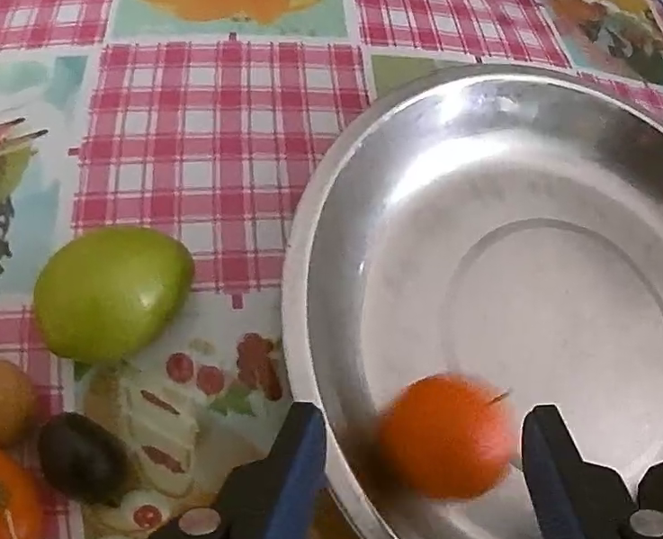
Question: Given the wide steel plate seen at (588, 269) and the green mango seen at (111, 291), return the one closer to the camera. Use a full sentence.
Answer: Between the wide steel plate seen at (588, 269) and the green mango seen at (111, 291), the one closer to the camera is the green mango.

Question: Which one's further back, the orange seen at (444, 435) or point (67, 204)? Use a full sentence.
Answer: Of the orange seen at (444, 435) and point (67, 204), the camera is farther from point (67, 204).

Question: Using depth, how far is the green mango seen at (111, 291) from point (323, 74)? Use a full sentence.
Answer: The estimated distance from point (323, 74) to the green mango seen at (111, 291) is 6 in.

